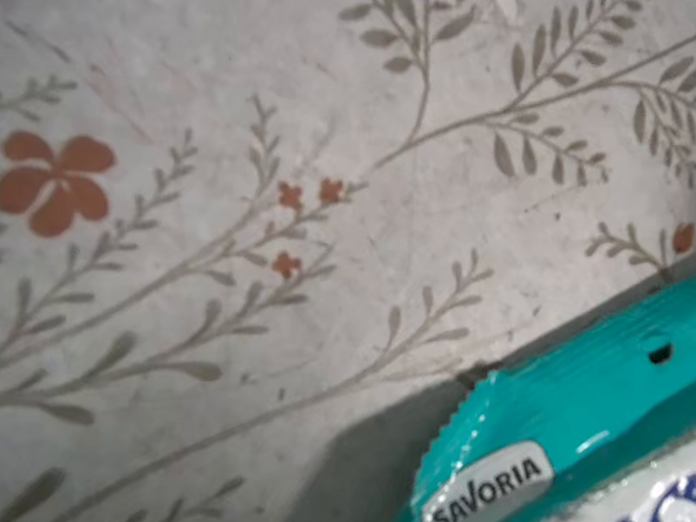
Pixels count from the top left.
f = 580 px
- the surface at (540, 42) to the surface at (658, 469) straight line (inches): 2.8
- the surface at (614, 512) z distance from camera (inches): 3.3
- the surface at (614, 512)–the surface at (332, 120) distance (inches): 2.9
